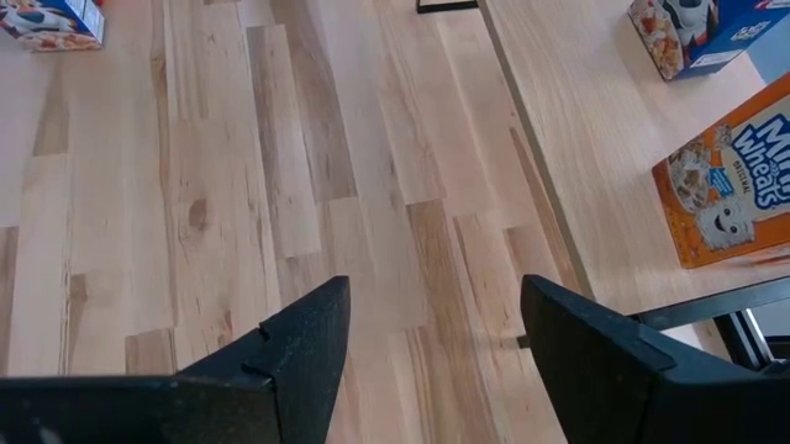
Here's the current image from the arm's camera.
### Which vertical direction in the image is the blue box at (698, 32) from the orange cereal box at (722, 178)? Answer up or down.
up

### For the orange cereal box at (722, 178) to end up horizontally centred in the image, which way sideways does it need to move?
left

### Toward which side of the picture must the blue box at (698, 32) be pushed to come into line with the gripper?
left

